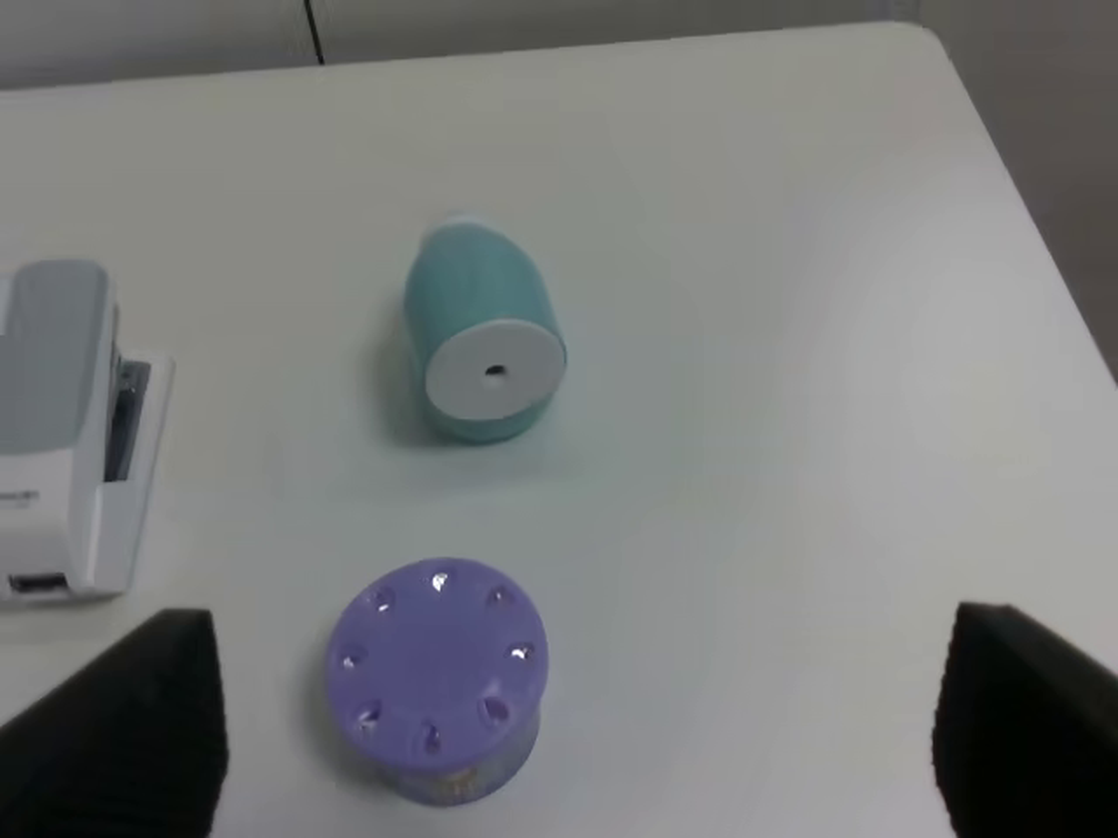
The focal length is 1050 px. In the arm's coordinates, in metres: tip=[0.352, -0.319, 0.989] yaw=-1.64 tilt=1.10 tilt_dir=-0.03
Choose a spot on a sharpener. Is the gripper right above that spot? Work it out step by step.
Sharpener: pixel (483, 351)
Going straight down, the gripper lands: below the image
Error right in the image ≈ -0.046 m
Error up in the image ≈ 0.238 m
Image right, in the arm's axes = (cos(yaw), sin(yaw)) = (cos(-1.64), sin(-1.64)) = (-0.069, -0.998)
Image up, in the arm's axes = (-sin(yaw), cos(yaw)) = (0.998, -0.069)
Move = error right × image right + error up × image up = -0.046 × (-0.069, -0.998) + 0.238 × (0.998, -0.069) = (0.241, 0.029) m
New position = tip + move = (0.352, -0.319) + (0.241, 0.029) = (0.593, -0.290) m
Length of the move = √(0.241² + 0.029²) = 0.243 m
Lined up (within 0.02 m)? 0.243 ≥ 0.02, so no
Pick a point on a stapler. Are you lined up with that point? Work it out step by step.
Stapler: pixel (63, 428)
Going straight down, the gripper lands: below the image
Error right in the image ≈ -0.206 m
Error up in the image ≈ 0.209 m
Image right, in the arm's axes = (cos(yaw), sin(yaw)) = (cos(-1.64), sin(-1.64)) = (-0.069, -0.998)
Image up, in the arm's axes = (-sin(yaw), cos(yaw)) = (0.998, -0.069)
Move = error right × image right + error up × image up = -0.206 × (-0.069, -0.998) + 0.209 × (0.998, -0.069) = (0.223, 0.191) m
New position = tip + move = (0.352, -0.319) + (0.223, 0.191) = (0.575, -0.128) m
Length of the move = √(0.223² + 0.191²) = 0.294 m
Lined up (within 0.02 m)? 0.294 ≥ 0.02, so no
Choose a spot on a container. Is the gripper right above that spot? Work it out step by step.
Container: pixel (439, 680)
Going straight down, the gripper lands: below the image
Error right in the image ≈ -0.058 m
Error up in the image ≈ 0.108 m
Image right, in the arm's axes = (cos(yaw), sin(yaw)) = (cos(-1.64), sin(-1.64)) = (-0.069, -0.998)
Image up, in the arm's axes = (-sin(yaw), cos(yaw)) = (0.998, -0.069)
Move = error right × image right + error up × image up = -0.058 × (-0.069, -0.998) + 0.108 × (0.998, -0.069) = (0.112, 0.050) m
New position = tip + move = (0.352, -0.319) + (0.112, 0.050) = (0.464, -0.269) m
Length of the move = √(0.112² + 0.050²) = 0.123 m
Lined up (within 0.02 m)? 0.123 ≥ 0.02, so no
